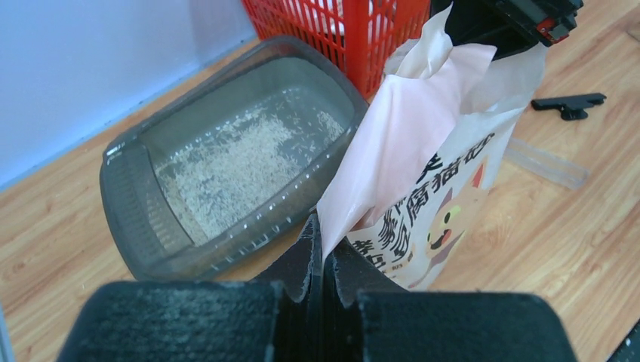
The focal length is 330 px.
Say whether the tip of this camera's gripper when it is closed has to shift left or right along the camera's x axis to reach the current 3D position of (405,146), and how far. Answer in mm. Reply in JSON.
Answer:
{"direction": "right", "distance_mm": 29}

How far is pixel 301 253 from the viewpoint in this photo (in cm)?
10.1

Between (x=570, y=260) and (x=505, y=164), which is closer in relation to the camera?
(x=570, y=260)

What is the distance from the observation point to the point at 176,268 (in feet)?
1.137

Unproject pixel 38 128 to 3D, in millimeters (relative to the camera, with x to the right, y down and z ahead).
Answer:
(-467, -91, 523)

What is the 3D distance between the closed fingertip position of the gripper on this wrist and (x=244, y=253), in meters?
0.238

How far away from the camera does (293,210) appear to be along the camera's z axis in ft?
1.200

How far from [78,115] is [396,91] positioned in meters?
0.631

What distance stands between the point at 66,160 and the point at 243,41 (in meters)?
0.383

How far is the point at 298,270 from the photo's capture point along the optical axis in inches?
3.47

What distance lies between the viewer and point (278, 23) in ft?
1.638

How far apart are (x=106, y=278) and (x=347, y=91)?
40.2cm

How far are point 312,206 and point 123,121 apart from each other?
41.0 centimetres

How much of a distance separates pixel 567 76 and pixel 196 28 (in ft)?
2.083

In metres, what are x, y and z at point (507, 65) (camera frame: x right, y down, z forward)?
(0.110, -0.072, 0.195)

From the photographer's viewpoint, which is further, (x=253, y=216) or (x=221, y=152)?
(x=221, y=152)

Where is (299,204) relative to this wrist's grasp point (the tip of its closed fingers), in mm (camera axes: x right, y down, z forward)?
(-28, 5, 217)

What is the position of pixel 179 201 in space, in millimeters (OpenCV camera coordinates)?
(-214, 25, 474)

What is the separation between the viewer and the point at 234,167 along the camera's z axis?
1.612ft

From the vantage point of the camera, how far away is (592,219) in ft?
1.332

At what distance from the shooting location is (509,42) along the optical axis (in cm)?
19.4

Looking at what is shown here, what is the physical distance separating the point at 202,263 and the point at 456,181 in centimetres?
27.6

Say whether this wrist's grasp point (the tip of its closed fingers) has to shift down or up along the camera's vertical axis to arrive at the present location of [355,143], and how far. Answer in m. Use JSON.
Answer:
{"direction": "up", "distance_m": 0.031}

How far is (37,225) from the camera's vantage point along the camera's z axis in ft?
1.589

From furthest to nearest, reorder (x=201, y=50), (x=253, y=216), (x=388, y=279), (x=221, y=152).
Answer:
(x=201, y=50)
(x=221, y=152)
(x=253, y=216)
(x=388, y=279)

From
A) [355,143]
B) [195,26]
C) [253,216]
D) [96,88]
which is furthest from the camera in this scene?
[195,26]

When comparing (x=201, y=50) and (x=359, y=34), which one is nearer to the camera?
(x=359, y=34)
